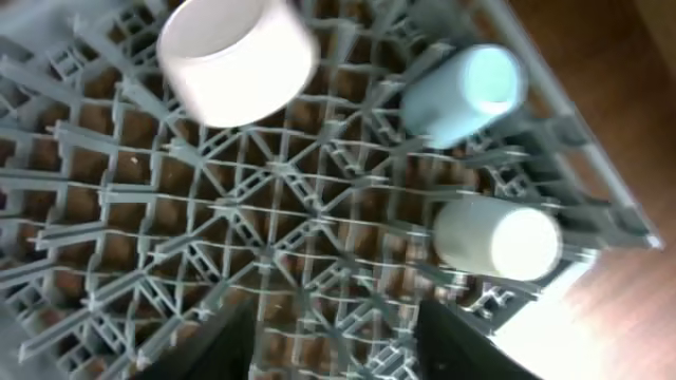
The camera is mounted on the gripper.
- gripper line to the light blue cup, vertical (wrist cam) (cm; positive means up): 3.2
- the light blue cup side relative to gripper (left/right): right
